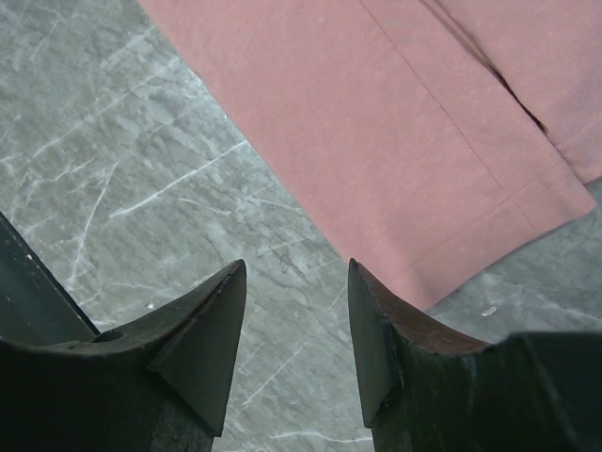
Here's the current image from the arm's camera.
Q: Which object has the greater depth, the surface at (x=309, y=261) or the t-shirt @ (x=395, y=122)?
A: the surface at (x=309, y=261)
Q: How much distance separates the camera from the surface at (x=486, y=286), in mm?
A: 217 mm
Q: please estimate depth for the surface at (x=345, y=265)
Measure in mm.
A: 246 mm
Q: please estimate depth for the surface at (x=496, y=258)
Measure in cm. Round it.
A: 21 cm
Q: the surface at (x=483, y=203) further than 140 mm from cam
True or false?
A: true
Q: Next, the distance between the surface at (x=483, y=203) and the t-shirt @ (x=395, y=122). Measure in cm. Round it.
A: 7 cm
